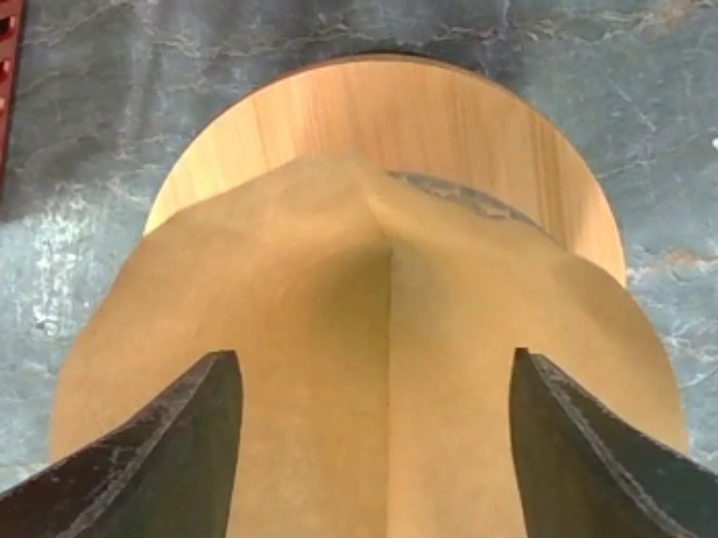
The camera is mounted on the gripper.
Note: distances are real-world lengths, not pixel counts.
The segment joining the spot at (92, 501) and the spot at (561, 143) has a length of 14.6cm.
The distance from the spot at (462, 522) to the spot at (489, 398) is 2.5cm.
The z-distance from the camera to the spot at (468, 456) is 18.2cm.
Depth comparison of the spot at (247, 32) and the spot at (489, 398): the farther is the spot at (247, 32).
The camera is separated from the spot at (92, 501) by 8.6cm.
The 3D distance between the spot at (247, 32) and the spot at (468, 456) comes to 21.1cm.
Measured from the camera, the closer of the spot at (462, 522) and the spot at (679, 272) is the spot at (462, 522).
